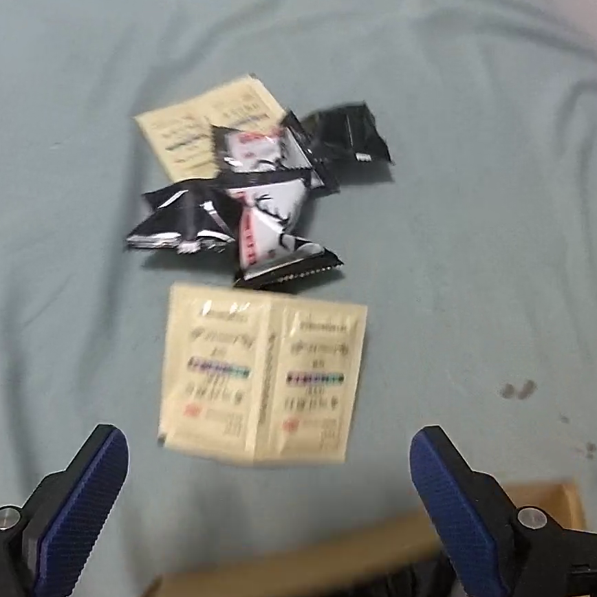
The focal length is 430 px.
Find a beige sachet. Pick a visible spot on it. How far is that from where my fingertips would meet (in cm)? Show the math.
Where the fingertips would meet: at (269, 425), depth ~ 13.1 cm
Beige sachet: at (261, 372), depth ~ 18.6 cm
Forward = object depth - fingertip depth = 18.6 - 13.1 = 5.5 cm
Right of the fingertips ~ -0.3 cm
Down from the fingertips ~ -0.9 cm
Straight-line distance = sqrt(forward**2 + right**2 + down**2) = sqrt(5.5**2 + (-0.3)**2 + (-0.9)**2) = 5.6 cm
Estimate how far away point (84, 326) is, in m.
0.213
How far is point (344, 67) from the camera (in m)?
0.304
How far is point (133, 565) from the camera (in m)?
0.170
